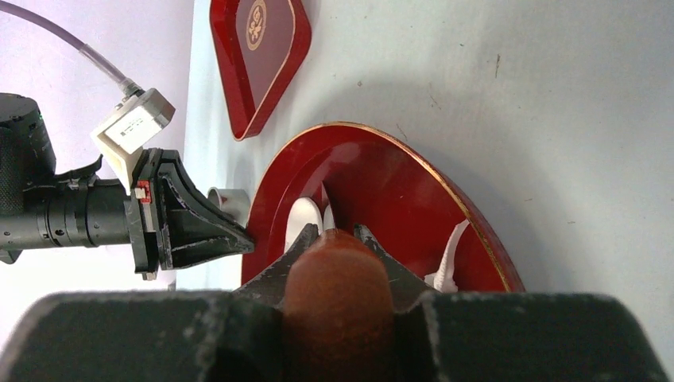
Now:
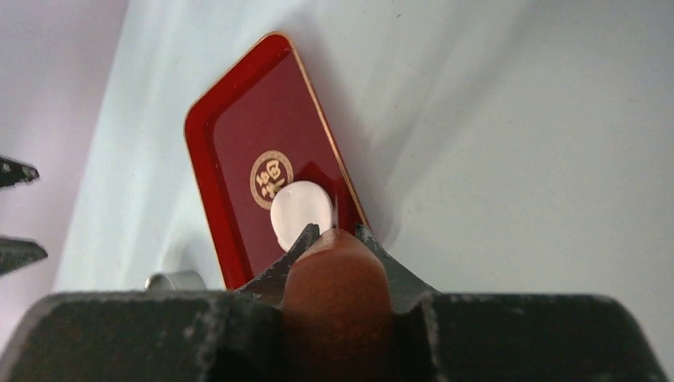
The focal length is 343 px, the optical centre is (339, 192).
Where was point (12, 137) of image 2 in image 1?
hidden
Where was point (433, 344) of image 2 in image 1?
on the gripper
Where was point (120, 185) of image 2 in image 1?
[200, 149]
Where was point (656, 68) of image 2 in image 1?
out of view
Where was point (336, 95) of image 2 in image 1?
out of view
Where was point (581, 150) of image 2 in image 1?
out of view
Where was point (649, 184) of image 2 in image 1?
out of view
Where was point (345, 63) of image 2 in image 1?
out of view
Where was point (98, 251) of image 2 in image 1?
hidden
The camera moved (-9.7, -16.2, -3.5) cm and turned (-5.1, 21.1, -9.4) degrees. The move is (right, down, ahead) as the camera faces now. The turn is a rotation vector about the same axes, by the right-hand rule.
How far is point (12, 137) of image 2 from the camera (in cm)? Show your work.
Same point in image 1: hidden, so can't triangulate
Depth by eye ≈ 51.3 cm
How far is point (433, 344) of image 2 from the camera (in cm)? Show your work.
Same point in image 1: it moves with the camera, so can't triangulate
Depth by eye ≈ 3.3 cm
